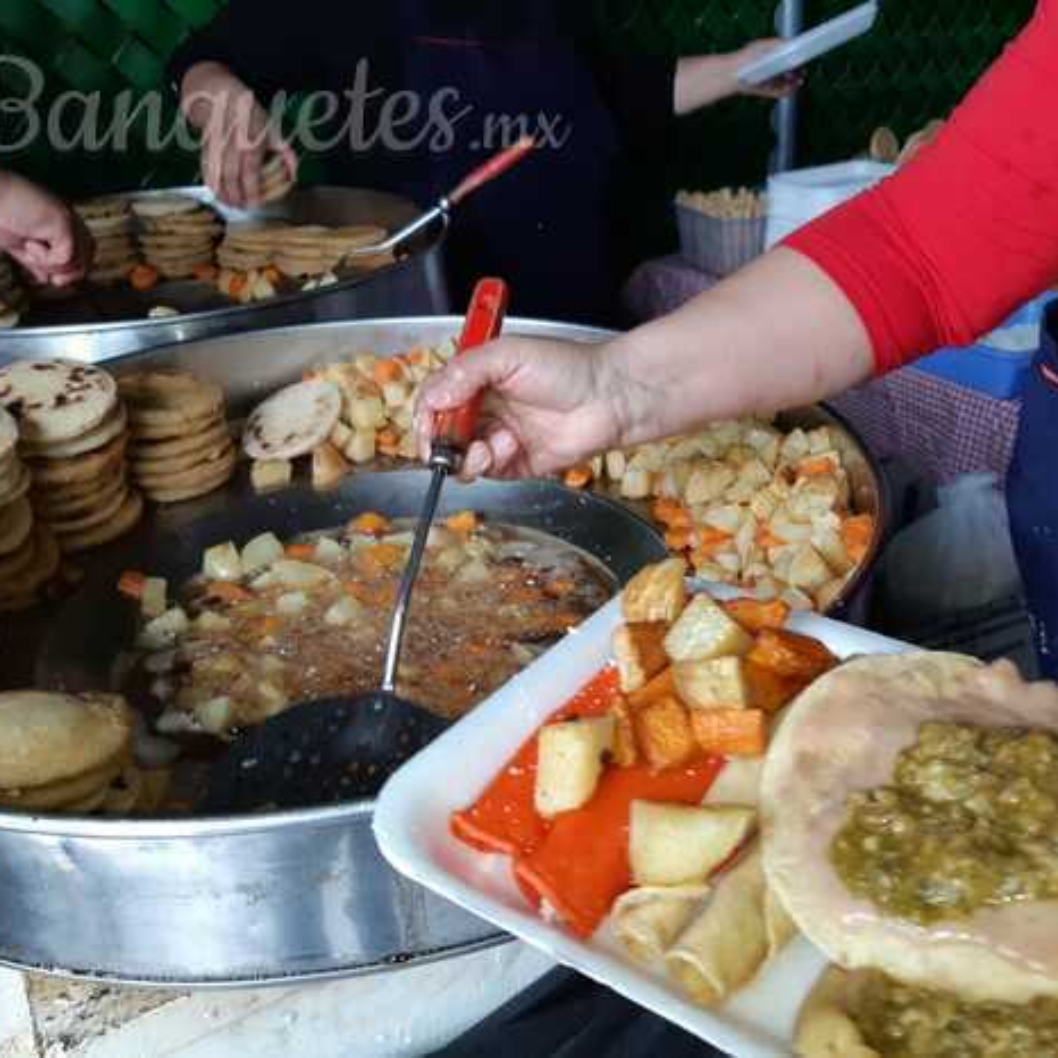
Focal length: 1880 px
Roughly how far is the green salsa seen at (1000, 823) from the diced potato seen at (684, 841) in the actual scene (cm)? That's roughly 8.7 centimeters.
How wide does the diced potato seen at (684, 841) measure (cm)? About 2.2 centimeters across.
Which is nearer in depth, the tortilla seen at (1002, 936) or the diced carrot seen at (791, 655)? It's the tortilla.
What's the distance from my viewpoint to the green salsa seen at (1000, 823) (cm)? Looks like 48.5 centimeters.
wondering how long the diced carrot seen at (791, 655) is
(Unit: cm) close to 2.7 centimeters
